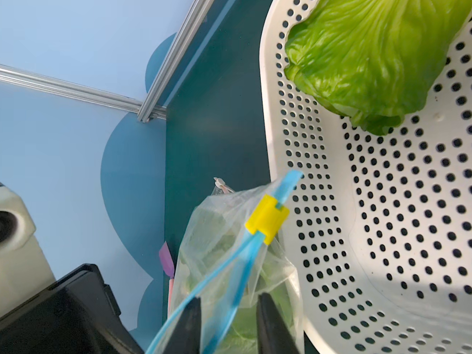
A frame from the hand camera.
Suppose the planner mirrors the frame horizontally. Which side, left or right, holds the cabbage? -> left
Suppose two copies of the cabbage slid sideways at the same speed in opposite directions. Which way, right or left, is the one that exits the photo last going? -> left
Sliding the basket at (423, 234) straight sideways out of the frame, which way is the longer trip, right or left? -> left
